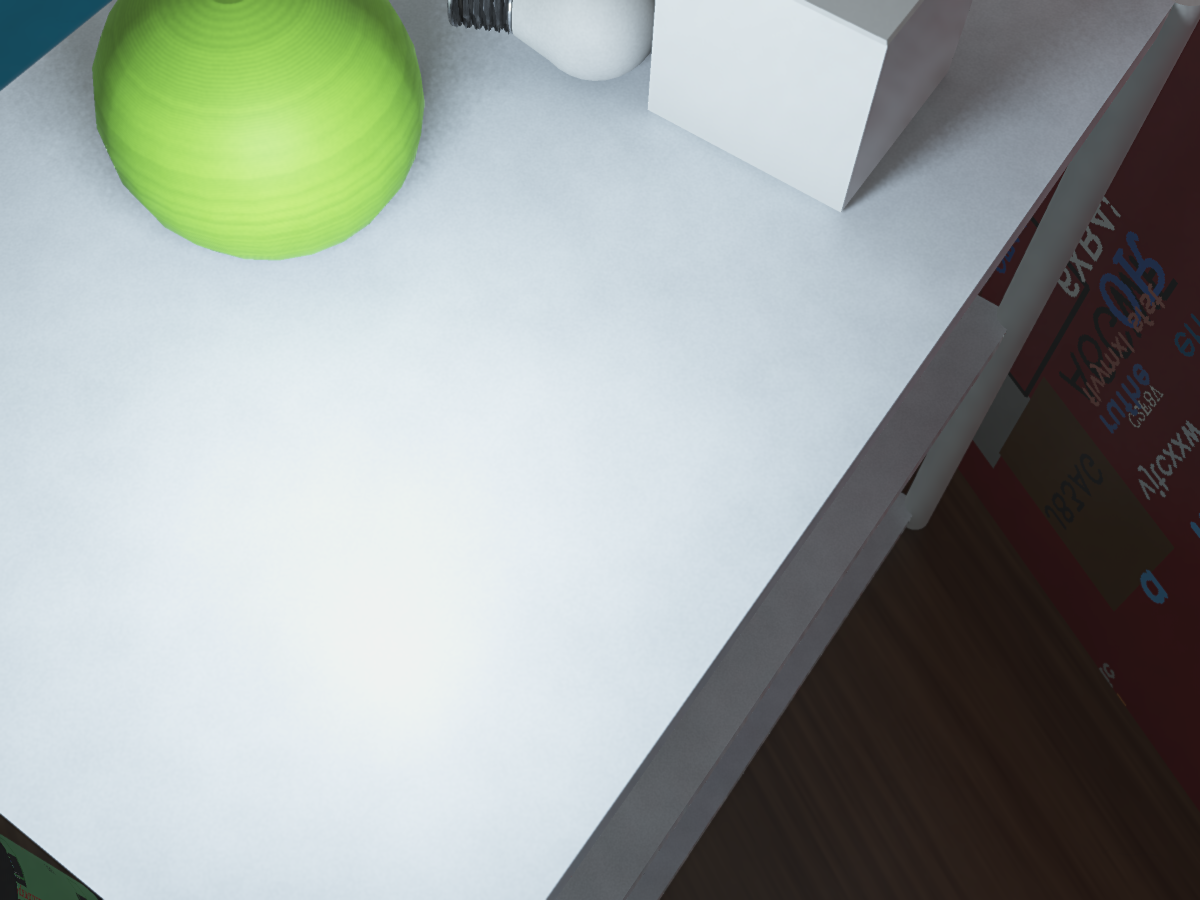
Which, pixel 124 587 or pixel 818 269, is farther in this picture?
pixel 818 269

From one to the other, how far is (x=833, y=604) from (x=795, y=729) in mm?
62

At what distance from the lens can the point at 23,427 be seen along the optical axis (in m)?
0.313

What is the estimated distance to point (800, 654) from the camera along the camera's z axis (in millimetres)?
642

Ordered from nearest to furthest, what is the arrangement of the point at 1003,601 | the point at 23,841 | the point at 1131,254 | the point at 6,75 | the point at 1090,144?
the point at 1090,144
the point at 1131,254
the point at 23,841
the point at 1003,601
the point at 6,75

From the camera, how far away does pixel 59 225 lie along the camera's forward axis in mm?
340

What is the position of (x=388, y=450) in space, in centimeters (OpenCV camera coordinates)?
(-4.8, 0.0, 31.2)

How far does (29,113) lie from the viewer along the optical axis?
357 millimetres

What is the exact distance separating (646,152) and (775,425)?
3.38 inches

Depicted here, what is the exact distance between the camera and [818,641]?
0.645 meters

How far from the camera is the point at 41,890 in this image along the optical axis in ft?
1.572

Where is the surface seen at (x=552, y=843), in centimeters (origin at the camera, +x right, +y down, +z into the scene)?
(-0.9, 7.8, 27.1)

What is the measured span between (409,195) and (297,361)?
5.5 cm

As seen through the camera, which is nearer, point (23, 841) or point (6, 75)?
point (23, 841)

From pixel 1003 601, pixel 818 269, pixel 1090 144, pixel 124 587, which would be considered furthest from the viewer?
pixel 1003 601

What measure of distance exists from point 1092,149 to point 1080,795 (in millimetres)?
322

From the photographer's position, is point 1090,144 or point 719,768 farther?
point 719,768

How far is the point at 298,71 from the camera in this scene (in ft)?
0.929

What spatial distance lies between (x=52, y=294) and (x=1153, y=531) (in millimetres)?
441

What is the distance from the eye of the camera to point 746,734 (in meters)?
0.623

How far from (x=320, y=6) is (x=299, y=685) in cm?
14.3

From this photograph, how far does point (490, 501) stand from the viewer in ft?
1.004

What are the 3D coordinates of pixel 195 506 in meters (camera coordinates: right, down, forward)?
(-0.090, 0.013, 0.304)
